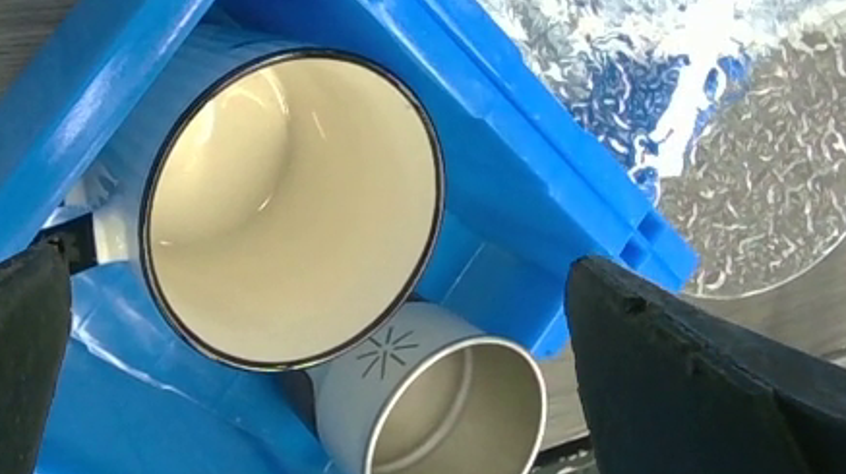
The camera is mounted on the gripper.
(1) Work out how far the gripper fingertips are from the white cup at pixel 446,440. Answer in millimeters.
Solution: 198 millimetres
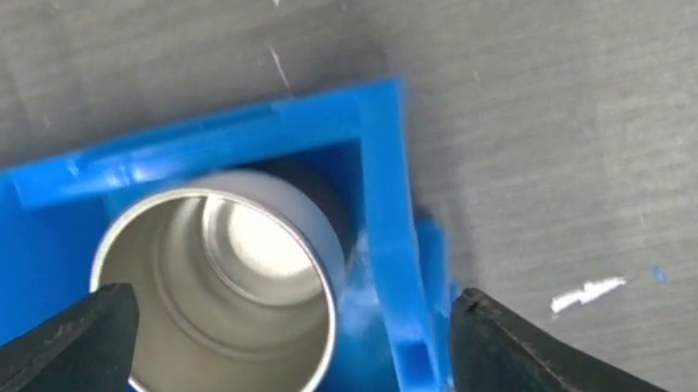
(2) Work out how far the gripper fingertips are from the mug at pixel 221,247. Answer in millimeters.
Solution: 133 millimetres
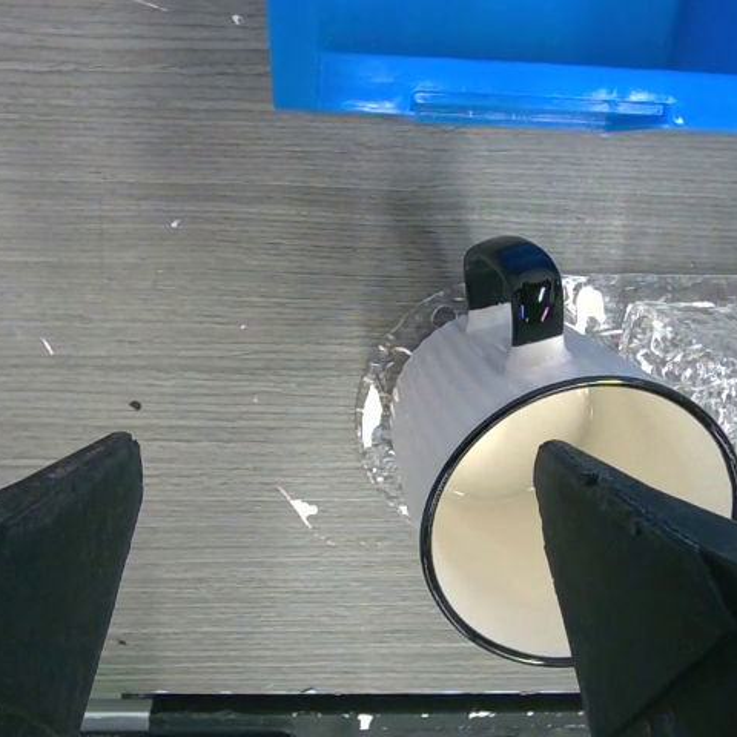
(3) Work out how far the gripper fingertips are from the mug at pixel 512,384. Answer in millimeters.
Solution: 52 millimetres
